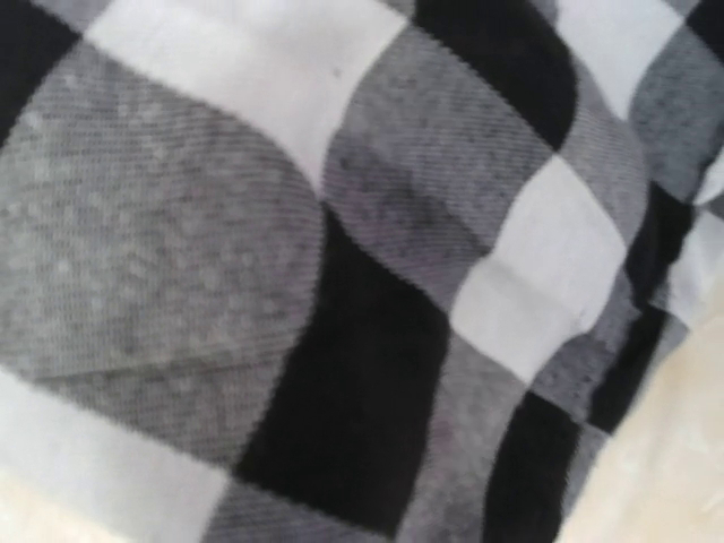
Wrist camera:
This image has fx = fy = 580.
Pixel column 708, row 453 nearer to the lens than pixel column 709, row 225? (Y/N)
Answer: N
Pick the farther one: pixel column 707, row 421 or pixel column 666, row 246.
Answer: I think pixel column 707, row 421.
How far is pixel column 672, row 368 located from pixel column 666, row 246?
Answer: I'd say 4.7 cm.
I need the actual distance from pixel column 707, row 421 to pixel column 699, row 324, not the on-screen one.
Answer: About 4.3 cm, straight-line.
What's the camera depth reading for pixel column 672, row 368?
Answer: Pixel column 672, row 368 sits about 18.6 cm away.
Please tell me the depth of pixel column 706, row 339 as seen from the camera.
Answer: Depth: 18.7 cm.
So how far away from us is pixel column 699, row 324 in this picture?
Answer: About 18.5 cm.
